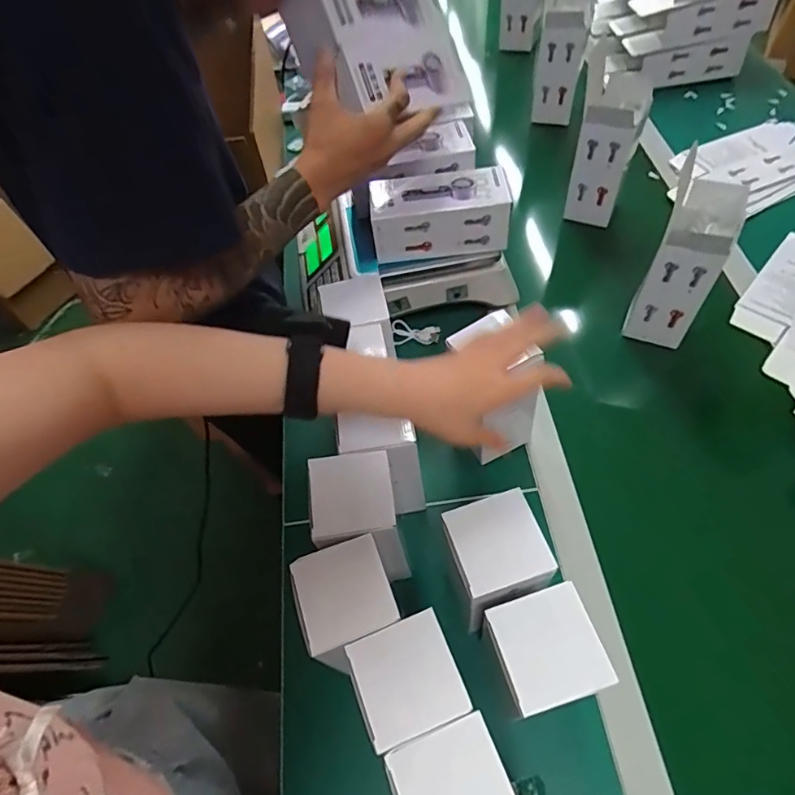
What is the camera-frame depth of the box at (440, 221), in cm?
65.0
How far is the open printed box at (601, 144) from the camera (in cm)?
77.3
